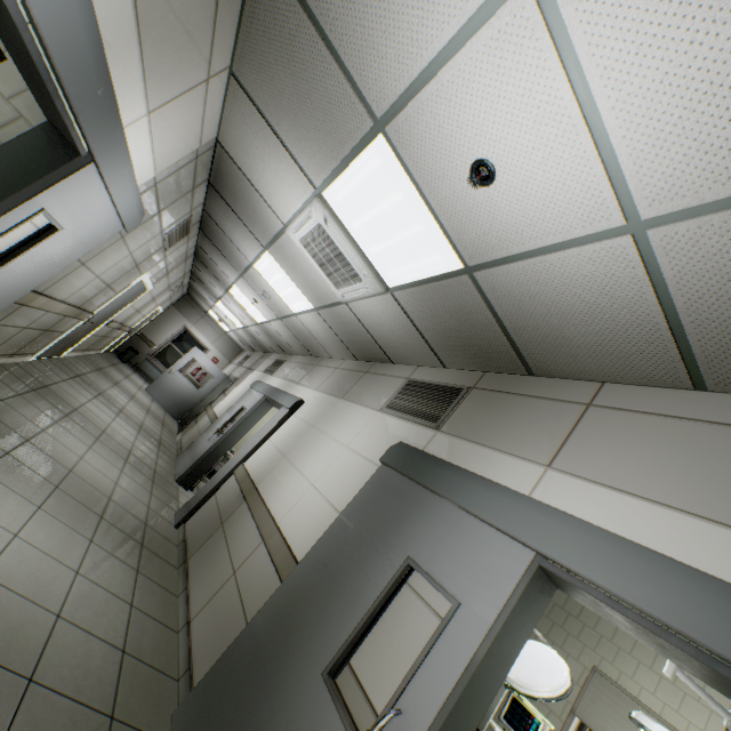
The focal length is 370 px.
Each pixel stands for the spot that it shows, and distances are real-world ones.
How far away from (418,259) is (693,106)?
167 centimetres

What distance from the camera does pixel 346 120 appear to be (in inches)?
86.7

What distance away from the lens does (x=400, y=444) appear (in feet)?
9.87

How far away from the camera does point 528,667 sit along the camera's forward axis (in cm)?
321

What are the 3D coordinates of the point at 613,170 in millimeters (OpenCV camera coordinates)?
(986, -773, 1451)

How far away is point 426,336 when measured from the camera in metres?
3.45

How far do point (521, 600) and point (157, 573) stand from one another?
3.49m

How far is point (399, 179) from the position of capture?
2.26 m

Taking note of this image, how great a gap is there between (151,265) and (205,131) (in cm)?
361

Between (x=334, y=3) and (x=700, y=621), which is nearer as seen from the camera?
(x=700, y=621)

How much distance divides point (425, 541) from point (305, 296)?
3.64 meters

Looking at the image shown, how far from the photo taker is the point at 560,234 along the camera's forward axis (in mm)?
1788

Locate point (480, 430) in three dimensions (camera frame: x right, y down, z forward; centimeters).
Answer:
(85, 48, 270)

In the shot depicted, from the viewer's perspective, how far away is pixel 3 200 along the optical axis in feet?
6.85

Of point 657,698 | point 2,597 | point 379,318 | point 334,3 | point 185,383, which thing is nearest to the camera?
point 334,3

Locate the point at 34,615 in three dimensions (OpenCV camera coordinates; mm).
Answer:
(-1988, 1500, 2197)

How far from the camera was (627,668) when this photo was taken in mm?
4941

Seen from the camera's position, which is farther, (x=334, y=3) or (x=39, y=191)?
(x=39, y=191)

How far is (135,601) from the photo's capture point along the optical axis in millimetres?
3012

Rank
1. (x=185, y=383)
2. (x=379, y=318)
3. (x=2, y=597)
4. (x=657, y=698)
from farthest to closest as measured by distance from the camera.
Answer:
1. (x=185, y=383)
2. (x=657, y=698)
3. (x=379, y=318)
4. (x=2, y=597)

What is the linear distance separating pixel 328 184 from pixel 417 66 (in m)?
1.25

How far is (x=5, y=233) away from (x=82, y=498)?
265 cm

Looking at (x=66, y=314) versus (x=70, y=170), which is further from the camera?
(x=66, y=314)
